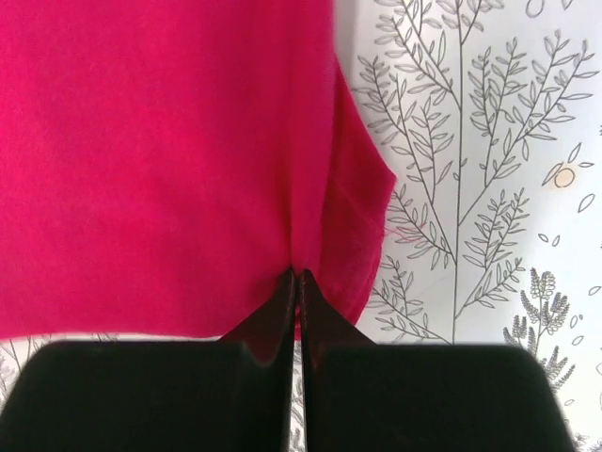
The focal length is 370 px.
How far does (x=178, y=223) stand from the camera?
148mm

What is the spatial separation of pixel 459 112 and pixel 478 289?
0.074m

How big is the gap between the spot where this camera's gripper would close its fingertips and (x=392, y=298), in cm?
4.4

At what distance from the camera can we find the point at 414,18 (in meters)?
0.126

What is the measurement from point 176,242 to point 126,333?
0.053m

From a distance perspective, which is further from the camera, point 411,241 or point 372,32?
point 411,241

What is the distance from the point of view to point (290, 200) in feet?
0.471

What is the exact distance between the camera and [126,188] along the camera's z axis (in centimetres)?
14.3

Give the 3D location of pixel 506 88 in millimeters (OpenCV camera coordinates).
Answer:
(74, -51, 132)

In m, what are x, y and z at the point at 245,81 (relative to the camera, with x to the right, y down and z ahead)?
(-0.020, -0.053, 0.130)

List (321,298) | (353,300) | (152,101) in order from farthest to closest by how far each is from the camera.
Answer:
1. (353,300)
2. (152,101)
3. (321,298)

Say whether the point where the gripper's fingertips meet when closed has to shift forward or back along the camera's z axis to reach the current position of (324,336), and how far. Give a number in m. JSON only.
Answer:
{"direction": "back", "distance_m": 0.067}

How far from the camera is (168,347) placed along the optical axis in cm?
3.4

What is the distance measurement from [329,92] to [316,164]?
0.025 metres

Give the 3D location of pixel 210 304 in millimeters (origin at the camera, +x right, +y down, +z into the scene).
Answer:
(-40, 32, 160)

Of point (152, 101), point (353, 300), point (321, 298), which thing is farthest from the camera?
point (353, 300)

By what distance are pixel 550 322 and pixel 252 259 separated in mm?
133

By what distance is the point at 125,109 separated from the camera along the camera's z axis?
13.4cm

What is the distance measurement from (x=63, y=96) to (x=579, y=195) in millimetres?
198

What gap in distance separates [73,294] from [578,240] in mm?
213

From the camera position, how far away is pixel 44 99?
13.3 centimetres

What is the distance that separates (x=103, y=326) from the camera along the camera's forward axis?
0.166m

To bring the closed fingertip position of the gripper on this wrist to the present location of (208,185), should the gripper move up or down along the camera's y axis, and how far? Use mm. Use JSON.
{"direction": "up", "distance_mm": 36}

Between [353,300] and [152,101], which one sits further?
[353,300]

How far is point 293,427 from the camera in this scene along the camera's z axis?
0.240 ft

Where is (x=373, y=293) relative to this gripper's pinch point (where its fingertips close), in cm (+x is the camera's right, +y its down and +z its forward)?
(3.3, 0.8, 1.1)
